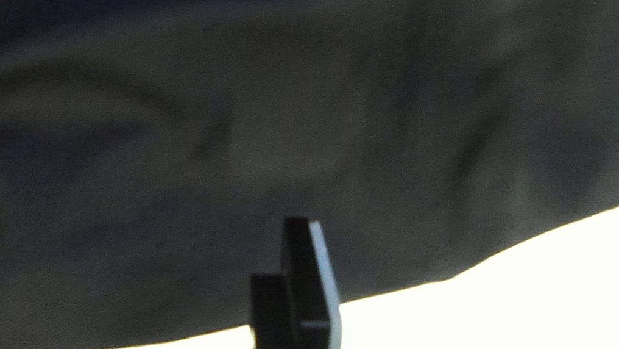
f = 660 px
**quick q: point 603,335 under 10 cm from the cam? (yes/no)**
no

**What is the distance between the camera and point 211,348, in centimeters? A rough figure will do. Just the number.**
22

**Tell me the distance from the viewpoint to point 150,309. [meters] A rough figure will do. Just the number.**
0.18

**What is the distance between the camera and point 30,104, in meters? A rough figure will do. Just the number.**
0.17

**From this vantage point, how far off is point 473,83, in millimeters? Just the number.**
172

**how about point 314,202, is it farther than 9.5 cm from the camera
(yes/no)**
yes

